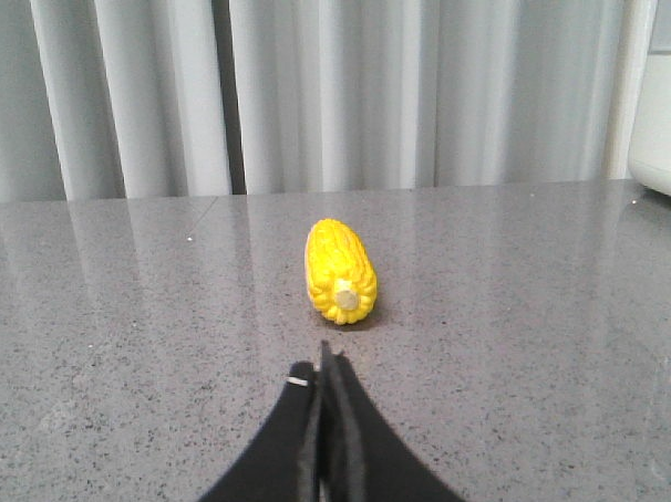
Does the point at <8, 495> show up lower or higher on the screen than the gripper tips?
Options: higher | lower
lower
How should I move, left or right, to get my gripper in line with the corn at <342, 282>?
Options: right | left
right
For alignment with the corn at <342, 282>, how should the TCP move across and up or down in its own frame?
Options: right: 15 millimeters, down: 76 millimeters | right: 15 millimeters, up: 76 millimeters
right: 15 millimeters, down: 76 millimeters
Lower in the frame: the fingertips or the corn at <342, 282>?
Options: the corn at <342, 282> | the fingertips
the fingertips
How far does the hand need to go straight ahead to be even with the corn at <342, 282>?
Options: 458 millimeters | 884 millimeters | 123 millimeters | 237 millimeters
237 millimeters
